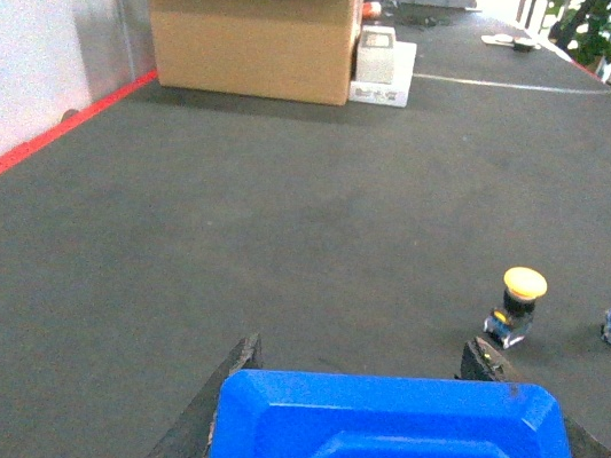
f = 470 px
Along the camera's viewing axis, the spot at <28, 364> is 0.435 meters out.
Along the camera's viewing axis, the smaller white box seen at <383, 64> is 1.098 meters out.
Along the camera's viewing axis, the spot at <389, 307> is 0.515 meters out.
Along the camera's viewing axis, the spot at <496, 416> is 0.068 meters out.
